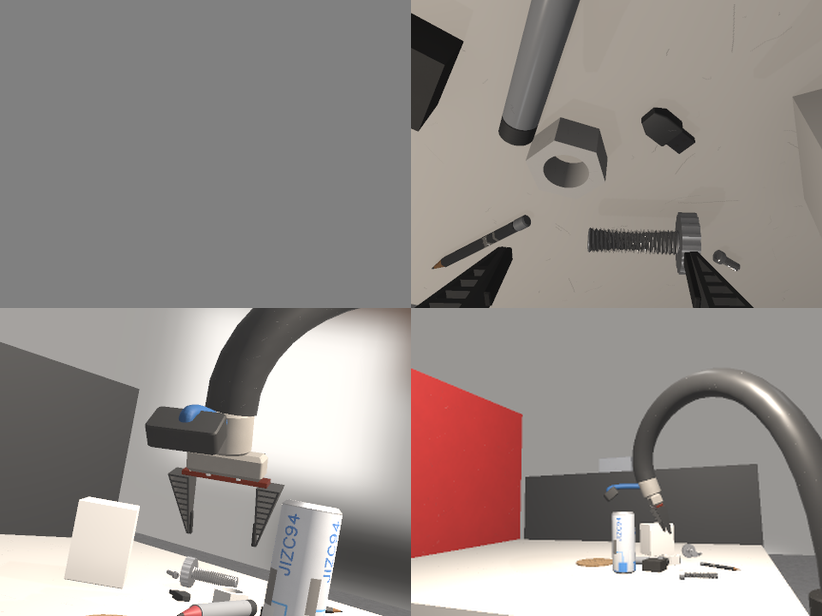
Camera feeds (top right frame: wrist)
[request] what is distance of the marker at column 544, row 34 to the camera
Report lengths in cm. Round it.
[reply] The marker at column 544, row 34 sits about 16cm away.
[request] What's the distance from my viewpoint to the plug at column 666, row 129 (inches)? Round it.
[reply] Its depth is about 8in.
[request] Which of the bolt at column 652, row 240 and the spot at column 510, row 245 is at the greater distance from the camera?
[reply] The spot at column 510, row 245, by depth.
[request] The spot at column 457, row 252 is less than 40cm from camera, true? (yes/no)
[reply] yes
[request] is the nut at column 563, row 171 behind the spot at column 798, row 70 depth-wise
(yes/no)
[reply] yes
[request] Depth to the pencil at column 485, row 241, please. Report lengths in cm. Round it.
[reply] The camera is 28cm from the pencil at column 485, row 241.
